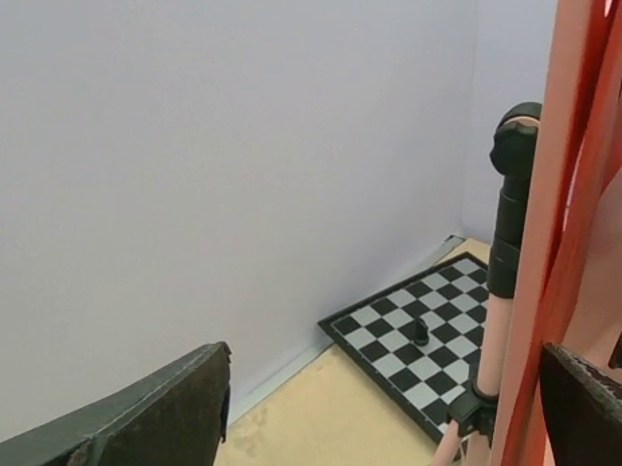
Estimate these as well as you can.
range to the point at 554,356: 12 centimeters
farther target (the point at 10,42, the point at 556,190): the point at 10,42
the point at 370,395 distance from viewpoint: 79 centimeters
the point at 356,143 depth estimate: 83 centimeters
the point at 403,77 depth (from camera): 85 centimeters
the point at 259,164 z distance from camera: 72 centimeters
